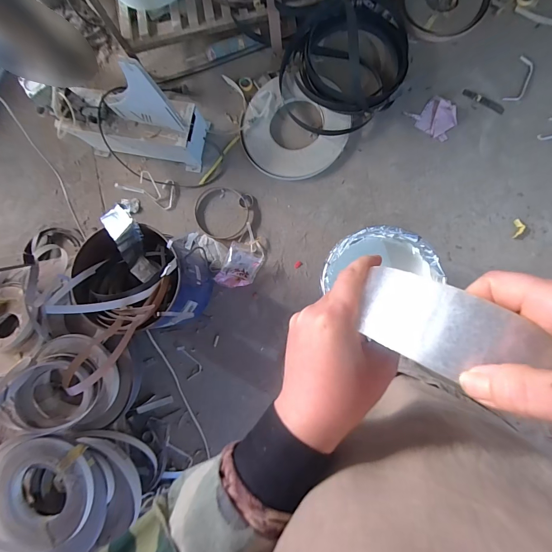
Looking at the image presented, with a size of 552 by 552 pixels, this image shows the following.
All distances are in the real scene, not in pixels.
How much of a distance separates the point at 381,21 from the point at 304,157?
1.917ft

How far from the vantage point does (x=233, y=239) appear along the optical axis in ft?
4.02

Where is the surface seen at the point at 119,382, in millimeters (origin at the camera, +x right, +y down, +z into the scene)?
(-479, 325, 1013)

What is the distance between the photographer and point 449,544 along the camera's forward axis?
150 millimetres

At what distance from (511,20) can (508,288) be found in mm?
1577

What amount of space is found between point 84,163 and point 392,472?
1518 millimetres

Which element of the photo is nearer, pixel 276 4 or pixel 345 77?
pixel 276 4

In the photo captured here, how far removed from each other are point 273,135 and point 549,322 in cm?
122.5

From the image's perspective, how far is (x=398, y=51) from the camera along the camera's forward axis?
3.993ft

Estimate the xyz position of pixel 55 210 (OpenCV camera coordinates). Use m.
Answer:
(-0.901, -0.268, 1.355)

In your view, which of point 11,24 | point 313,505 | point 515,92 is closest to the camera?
point 313,505

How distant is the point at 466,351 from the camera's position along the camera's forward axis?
16.4 cm

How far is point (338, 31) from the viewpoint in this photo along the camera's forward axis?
126.3cm

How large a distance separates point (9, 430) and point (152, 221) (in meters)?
0.85

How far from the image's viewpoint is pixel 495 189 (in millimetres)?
1178

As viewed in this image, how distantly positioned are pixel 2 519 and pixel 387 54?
1935 millimetres

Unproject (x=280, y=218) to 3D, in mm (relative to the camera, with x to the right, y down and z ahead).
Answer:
(18, -215, 1234)

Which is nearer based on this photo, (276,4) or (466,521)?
(466,521)

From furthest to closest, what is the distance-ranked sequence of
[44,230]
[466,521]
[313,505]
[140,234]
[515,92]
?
[44,230] → [515,92] → [140,234] → [313,505] → [466,521]

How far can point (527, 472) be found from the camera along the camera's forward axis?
0.680 ft

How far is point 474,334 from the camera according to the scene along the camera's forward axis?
6.47 inches

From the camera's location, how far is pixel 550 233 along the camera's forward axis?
1.13 m

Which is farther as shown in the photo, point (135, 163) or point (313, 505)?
point (135, 163)
